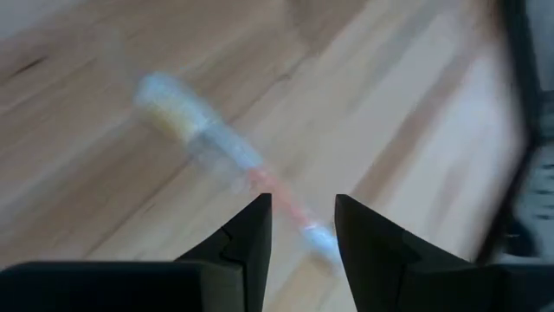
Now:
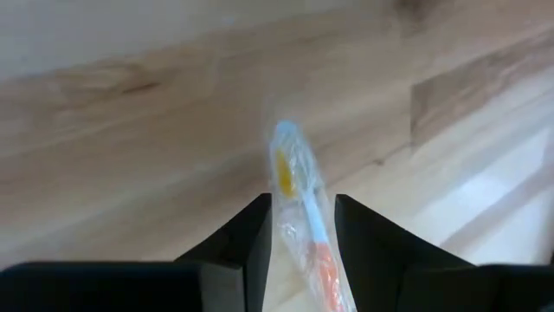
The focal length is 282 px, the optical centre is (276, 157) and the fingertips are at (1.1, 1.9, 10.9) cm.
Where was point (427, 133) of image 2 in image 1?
[323, 39]
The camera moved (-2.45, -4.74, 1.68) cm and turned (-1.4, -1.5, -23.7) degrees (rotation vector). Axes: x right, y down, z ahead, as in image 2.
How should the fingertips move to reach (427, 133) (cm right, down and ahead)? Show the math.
In image 1: (323, 39)
Lens distortion: small
Corrected for the turn = (323, 39) rotated by (1.4, 1.5, 23.7) degrees = (377, 61)
Shift in y = 61 − 133 = -72 px
Pixels from centre = 61 − 157 = -96 px
Depth = (focal length × move down − pixels from centre × move ahead) ÷ shift = (282 × (-4.74) − (-96) × 1.68) ÷ (-72) = (-1336.68 − (-161.28)) ÷ (-72) = -1175.4 ÷ (-72) = 16.3 cm
Right of the camera = (x − centre x) × depth ÷ focal length = (427 − 276) × 16.3 ÷ 282 = 8.7 cm
Down from the camera = (y − centre y) × depth ÷ focal length = (133 − 157) × 16.3 ÷ 282 = -1.4 cm
Offset = (right, down, depth) − fingertips = (8.7, -1.4, 16.3) − (1.1, 1.9, 10.9) = (7.6, -3.3, 5.4) cm
Between the fingers? no
